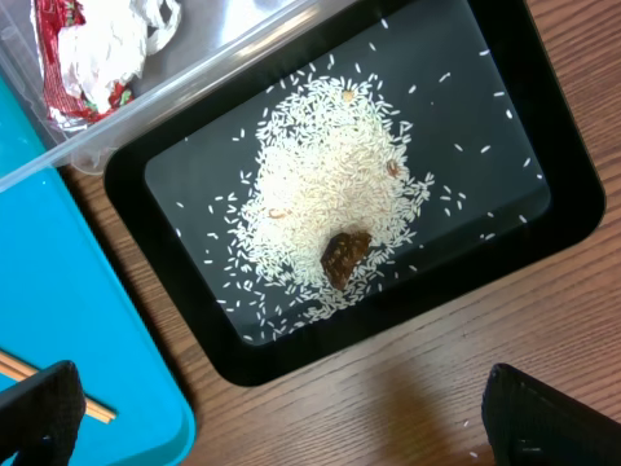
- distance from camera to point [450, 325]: 32.2 centimeters.
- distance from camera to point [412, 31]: 27.4 centimeters.
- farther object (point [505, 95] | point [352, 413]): Point [352, 413].
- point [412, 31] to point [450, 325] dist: 20.8 centimeters.
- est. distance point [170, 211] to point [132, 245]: 4.3 centimeters.
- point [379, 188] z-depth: 29.5 centimeters.
